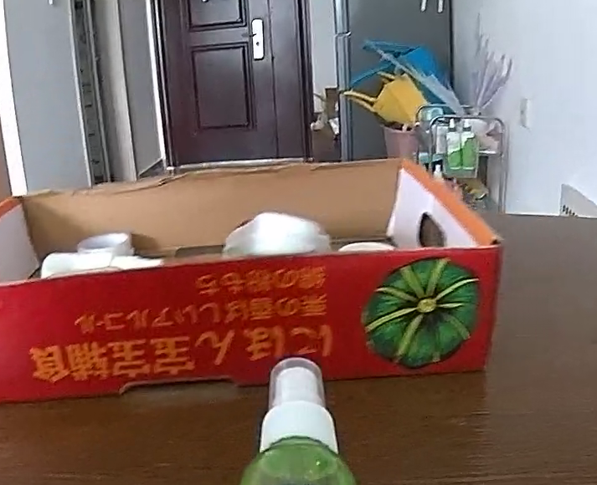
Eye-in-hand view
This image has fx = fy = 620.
Input: the depth at pixel (455,161)?
Output: Maybe 6.2 feet.
Input: the depth at pixel (116,320)?
Output: Maybe 1.0 feet.
Input: the depth at pixel (79,152)?
Output: Maybe 11.2 feet.
Input: the depth at pixel (257,140)?
Output: Maybe 15.9 feet.
Input: the depth at pixel (509,174)?
Output: Maybe 6.4 feet.
Input: the depth at pixel (413,181)?
Output: Maybe 1.5 feet.
